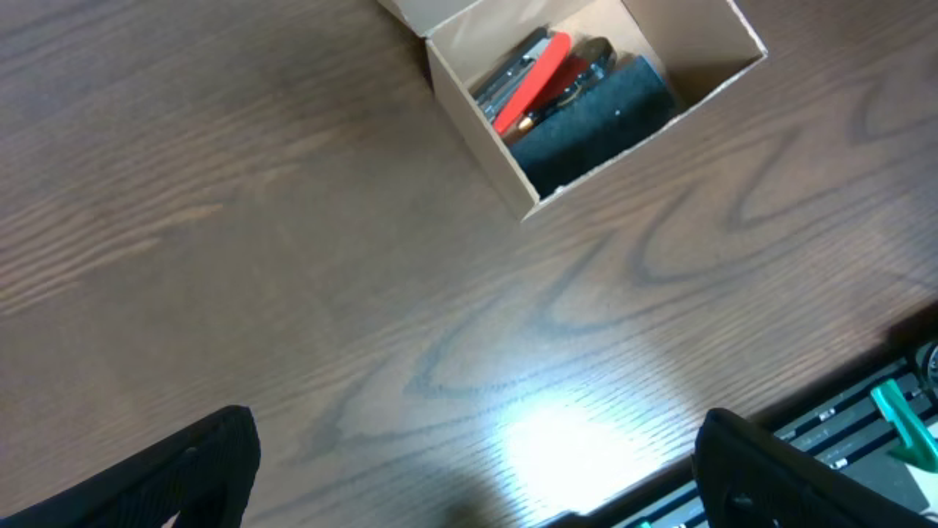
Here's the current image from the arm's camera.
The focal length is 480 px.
- Is the box at <692, 35> horizontally offset to the right of the gripper?
- Yes.
- If the gripper's fingertips can travel only 50cm, is the red marker at <548, 63> within reach?
- Yes.
- With this view, which vertical direction should the gripper go to avoid bumping into the box at <692, 35>?
- Down.
